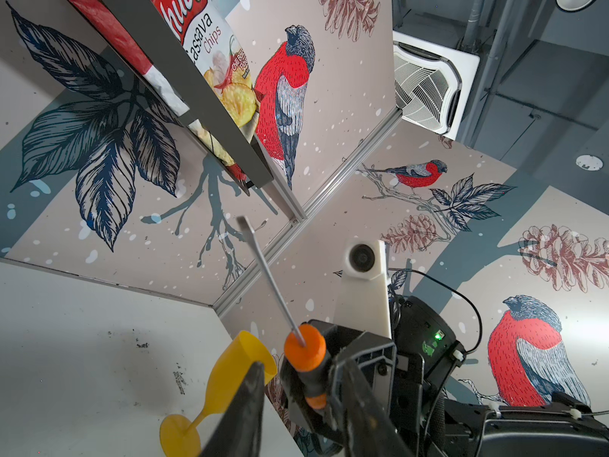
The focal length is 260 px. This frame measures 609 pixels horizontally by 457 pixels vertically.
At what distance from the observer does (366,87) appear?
799mm

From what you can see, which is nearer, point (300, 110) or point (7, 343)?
point (7, 343)

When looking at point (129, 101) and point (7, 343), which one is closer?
point (7, 343)

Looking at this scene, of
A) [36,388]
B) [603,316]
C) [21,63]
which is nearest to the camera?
[36,388]

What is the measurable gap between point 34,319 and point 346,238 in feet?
2.37

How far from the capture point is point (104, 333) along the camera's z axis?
0.43 metres

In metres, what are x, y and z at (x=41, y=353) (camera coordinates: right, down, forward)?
(-0.334, 0.149, 0.326)

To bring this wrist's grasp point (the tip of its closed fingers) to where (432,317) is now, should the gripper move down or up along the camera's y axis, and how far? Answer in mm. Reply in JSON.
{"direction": "down", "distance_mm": 33}

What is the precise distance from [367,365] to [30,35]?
504 mm

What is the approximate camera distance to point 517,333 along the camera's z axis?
2.092 ft

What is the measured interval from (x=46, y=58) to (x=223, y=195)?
380mm

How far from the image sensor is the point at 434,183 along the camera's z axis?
2.704 feet

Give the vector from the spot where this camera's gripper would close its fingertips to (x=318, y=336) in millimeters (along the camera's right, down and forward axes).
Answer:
(9, -1, 29)

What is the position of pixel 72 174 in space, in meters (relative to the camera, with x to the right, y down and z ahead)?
(-0.381, -0.083, 0.415)

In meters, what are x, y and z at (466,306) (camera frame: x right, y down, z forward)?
(0.428, 0.192, 0.686)

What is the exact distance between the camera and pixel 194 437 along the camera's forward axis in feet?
1.35

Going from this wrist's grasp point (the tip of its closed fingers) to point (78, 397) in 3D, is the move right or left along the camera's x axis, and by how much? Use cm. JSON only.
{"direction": "left", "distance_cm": 28.2}

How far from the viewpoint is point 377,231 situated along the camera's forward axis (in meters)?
0.83

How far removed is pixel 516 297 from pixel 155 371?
830 millimetres

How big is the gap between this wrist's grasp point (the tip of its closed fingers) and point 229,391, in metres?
0.34

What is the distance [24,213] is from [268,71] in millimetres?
493

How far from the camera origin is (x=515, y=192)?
73.8cm

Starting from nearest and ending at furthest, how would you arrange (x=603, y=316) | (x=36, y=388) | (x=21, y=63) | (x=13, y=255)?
(x=36, y=388) < (x=21, y=63) < (x=13, y=255) < (x=603, y=316)

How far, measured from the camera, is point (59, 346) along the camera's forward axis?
352 mm

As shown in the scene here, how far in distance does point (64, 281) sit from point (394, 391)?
1.764 feet

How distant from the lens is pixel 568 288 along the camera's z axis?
636 millimetres

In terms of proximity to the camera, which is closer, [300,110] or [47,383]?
[47,383]
